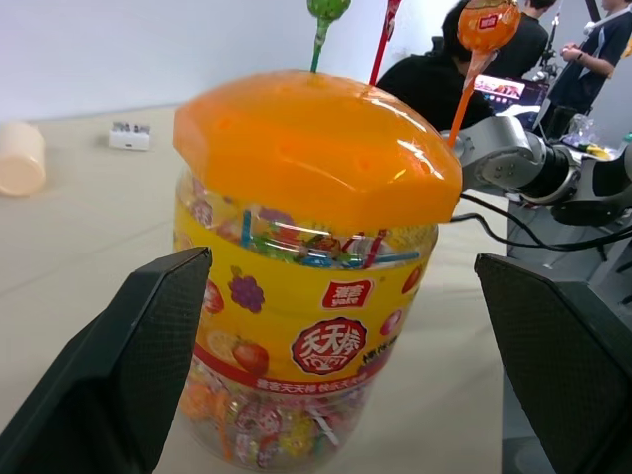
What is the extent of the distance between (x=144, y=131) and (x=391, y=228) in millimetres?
577

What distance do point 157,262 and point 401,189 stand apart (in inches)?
2.89

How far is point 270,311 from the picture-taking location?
0.135 metres

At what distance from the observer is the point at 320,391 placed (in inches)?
6.23

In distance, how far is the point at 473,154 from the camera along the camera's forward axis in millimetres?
350

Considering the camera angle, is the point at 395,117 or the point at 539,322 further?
the point at 395,117

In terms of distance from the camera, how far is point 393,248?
0.448ft

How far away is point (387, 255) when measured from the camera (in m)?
0.135

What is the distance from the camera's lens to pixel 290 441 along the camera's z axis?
0.635 ft

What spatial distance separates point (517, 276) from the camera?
0.086 meters

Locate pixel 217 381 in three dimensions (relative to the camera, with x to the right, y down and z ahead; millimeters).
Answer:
(-41, 61, 165)

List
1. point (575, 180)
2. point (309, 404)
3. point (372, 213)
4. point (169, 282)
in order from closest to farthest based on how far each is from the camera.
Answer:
1. point (169, 282)
2. point (372, 213)
3. point (309, 404)
4. point (575, 180)

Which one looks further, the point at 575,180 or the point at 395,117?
the point at 575,180

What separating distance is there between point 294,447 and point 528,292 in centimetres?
16.1

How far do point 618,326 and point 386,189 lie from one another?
0.067m

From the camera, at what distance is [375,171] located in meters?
0.118

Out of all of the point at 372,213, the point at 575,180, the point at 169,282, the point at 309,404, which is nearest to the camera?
the point at 169,282

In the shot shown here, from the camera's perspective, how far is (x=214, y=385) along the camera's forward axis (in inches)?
6.68

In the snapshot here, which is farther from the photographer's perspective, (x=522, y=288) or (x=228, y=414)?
(x=228, y=414)

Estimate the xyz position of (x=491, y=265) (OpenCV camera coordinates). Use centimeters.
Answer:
(4.4, 0.7, 10.0)

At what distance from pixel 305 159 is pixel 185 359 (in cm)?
6.3

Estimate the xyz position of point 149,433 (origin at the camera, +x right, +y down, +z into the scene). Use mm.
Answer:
(-29, 34, 67)

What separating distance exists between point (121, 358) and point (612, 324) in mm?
78
